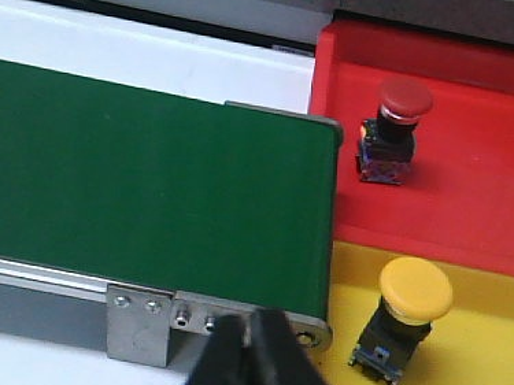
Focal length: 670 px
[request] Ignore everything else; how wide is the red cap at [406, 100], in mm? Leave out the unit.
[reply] 35
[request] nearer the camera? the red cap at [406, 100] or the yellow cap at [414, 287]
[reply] yellow cap
